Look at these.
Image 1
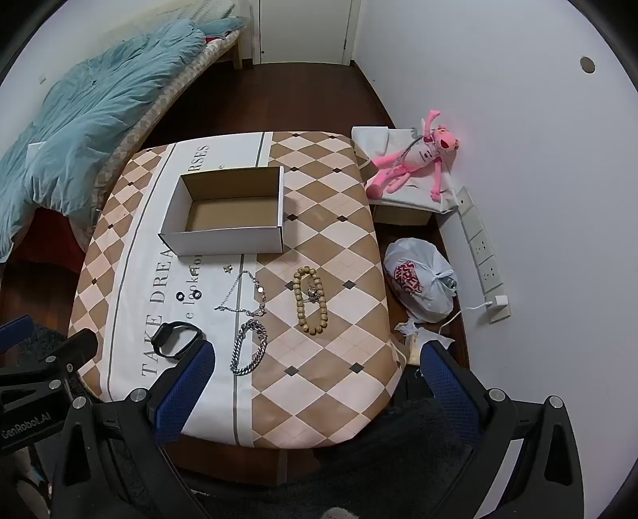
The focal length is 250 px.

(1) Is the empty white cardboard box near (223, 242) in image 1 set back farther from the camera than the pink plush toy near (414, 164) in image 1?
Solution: No.
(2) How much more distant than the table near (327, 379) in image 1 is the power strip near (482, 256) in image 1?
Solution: 32.9 centimeters.
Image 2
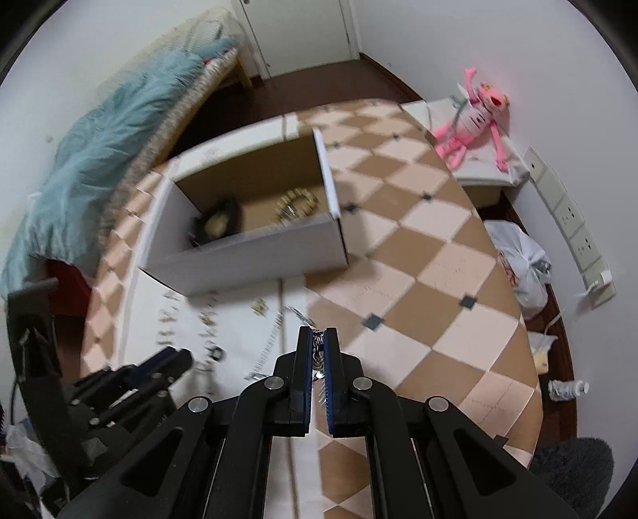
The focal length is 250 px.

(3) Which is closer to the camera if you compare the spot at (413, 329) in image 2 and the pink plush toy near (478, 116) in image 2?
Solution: The spot at (413, 329) in image 2.
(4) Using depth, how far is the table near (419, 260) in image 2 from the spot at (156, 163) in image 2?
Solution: 82.1 centimeters.
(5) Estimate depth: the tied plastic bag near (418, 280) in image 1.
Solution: 65.9 centimeters.
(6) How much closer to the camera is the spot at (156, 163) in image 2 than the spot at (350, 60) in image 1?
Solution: 108.0 centimeters.
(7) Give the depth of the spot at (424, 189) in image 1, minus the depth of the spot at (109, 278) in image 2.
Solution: 50.0 centimeters.
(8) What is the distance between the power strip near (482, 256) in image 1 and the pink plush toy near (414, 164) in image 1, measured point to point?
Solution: 40.1 centimeters.
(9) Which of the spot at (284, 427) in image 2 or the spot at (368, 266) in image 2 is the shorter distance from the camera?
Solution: The spot at (284, 427) in image 2.
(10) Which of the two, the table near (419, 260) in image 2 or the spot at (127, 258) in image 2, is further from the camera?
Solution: The spot at (127, 258) in image 2.
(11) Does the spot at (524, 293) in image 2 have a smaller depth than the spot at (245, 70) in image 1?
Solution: Yes.
